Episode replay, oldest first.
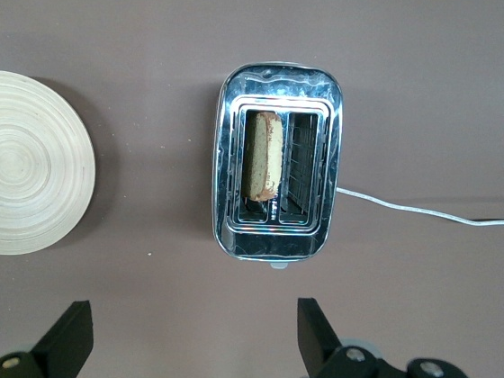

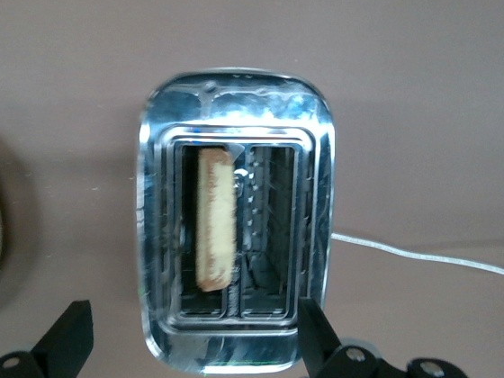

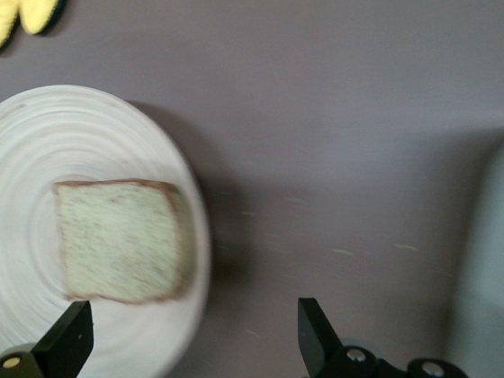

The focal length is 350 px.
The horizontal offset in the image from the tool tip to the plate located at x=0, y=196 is 224 mm to the left.
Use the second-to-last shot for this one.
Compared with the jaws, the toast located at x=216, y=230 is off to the right.
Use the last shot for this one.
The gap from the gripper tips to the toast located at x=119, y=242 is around 177 mm.
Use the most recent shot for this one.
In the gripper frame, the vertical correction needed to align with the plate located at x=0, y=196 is 16 mm up.
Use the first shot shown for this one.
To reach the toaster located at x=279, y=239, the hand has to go right.
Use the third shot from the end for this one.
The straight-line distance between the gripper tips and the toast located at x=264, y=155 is 255 mm.
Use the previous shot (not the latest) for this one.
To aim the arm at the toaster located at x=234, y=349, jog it 25 mm to the right and 95 mm down.
